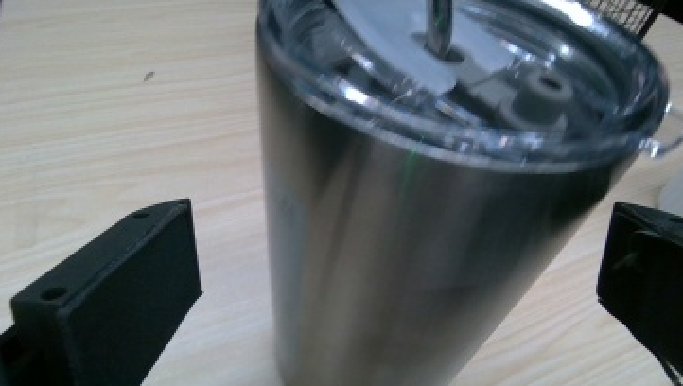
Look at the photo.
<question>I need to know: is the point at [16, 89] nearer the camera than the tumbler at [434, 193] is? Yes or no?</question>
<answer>No</answer>
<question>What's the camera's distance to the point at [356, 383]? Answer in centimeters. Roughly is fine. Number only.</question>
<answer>14</answer>
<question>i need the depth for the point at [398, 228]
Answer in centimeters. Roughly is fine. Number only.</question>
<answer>9</answer>
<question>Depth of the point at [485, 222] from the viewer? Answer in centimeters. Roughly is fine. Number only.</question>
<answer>8</answer>
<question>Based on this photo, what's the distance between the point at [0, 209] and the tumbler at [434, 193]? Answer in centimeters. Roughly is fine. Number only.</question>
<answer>27</answer>
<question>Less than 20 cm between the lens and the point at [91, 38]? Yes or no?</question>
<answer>No</answer>
